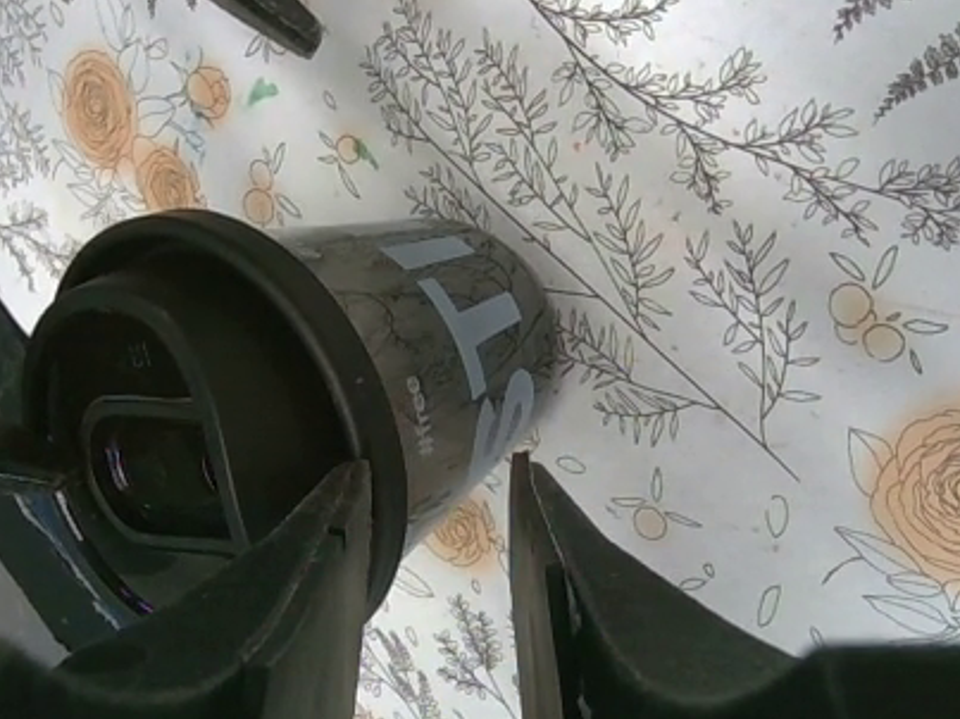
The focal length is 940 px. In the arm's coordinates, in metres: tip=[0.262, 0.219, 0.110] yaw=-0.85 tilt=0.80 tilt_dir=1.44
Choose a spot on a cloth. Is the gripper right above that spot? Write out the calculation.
Cloth: at (815, 72)
Spot straight below the gripper: (671, 344)
Error right in the picture ≈ 0.027 m
Error up in the picture ≈ 0.063 m
Picture right, in the arm's axes = (cos(yaw), sin(yaw)) = (cos(-0.85), sin(-0.85)) = (0.660, -0.751)
Picture up, in the arm's axes = (-sin(yaw), cos(yaw)) = (0.751, 0.660)
Move = error right × picture right + error up × picture up = 0.027 × (0.660, -0.751) + 0.063 × (0.751, 0.660) = (0.065, 0.021) m
New position = tip + move = (0.262, 0.219) + (0.065, 0.021) = (0.327, 0.240) m
Distance to move = √(0.065² + 0.021²) = 0.068 m
Lined up (within 0.02 m)? 0.068 ≥ 0.02, so no
